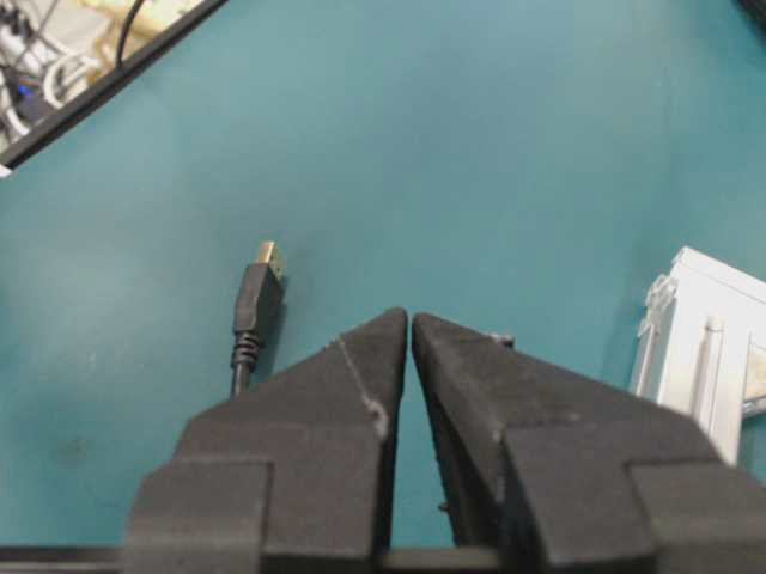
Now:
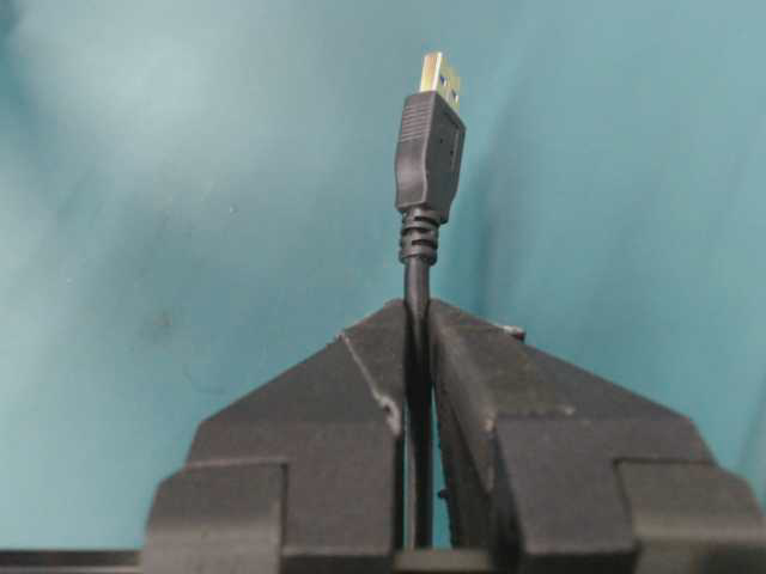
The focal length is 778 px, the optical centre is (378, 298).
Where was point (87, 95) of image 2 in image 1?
[39, 278]
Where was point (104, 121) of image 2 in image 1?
[49, 297]
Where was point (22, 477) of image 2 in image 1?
out of view
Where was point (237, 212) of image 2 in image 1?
[147, 369]
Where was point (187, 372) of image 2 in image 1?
[88, 489]
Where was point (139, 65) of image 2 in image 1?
[83, 261]
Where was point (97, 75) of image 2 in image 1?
[49, 266]
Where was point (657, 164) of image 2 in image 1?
hidden
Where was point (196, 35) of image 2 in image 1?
[131, 245]
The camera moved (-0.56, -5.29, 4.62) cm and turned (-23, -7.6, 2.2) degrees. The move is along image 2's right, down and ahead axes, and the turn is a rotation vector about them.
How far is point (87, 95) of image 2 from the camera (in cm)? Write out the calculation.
Same point in image 1: (39, 278)
Lens distortion: small
With the camera's turn undone = (39, 278) rotated by (23, 7.6, -2.2) degrees = (125, -34)
Parallax in y = -34 - 95 = -129 px
Pixels from centre = -34 - 298 = -332 px
Depth = (focal length * move down - pixels from centre * move ahead) / parallax = (778 * (-5.29) - (-332) * 4.62) / (-129) = (-4115.62 - (-1533.84)) / (-129) = -2581.78 / (-129) = 20.0 cm
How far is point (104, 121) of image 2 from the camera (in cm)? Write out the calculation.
Same point in image 1: (49, 297)
Lens distortion: small
With the camera's turn undone = (49, 297) rotated by (23, 7.6, -2.2) degrees = (139, -14)
Parallax in y = -14 - 121 = -135 px
Pixels from centre = -14 - 298 = -312 px
Depth = (focal length * move down - pixels from centre * move ahead) / parallax = (778 * (-5.29) - (-312) * 4.62) / (-135) = (-4115.62 - (-1441.44)) / (-135) = -2674.18 / (-135) = 19.8 cm
